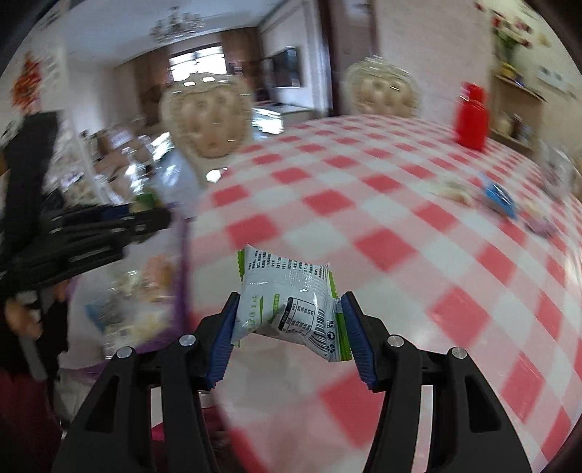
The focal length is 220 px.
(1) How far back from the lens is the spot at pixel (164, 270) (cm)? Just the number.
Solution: 35.6
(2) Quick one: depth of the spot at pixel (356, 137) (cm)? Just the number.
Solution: 55.6
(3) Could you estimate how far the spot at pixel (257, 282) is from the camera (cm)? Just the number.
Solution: 10.9
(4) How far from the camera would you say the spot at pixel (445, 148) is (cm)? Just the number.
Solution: 50.4
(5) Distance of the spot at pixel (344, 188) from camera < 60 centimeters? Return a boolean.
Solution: true
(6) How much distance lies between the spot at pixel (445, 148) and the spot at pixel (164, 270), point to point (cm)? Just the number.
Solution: 77.0
